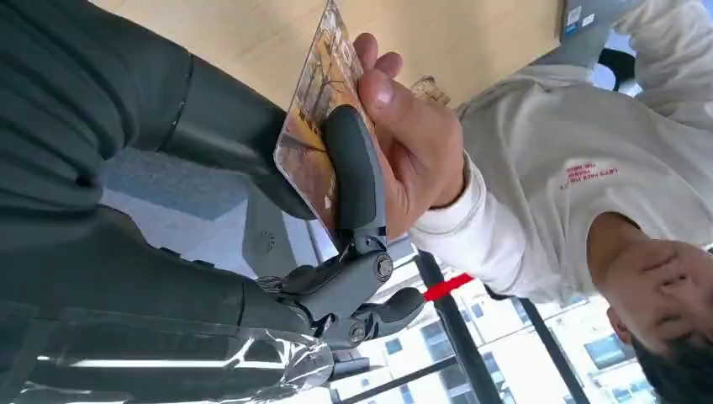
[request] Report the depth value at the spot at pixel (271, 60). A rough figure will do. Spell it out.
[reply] forty centimetres
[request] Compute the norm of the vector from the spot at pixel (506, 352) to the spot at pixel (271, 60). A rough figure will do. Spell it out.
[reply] three hundred forty-seven centimetres
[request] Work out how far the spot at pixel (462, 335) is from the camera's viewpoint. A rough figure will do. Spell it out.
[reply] three hundred thirty-six centimetres
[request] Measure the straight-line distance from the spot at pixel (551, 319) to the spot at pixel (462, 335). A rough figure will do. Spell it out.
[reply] seventy-nine centimetres
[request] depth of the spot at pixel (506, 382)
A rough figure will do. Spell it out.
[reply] three hundred eleven centimetres
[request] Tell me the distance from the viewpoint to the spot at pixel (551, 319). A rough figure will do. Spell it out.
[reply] three hundred twenty-one centimetres
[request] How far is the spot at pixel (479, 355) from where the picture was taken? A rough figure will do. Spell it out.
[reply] three hundred twenty-four centimetres
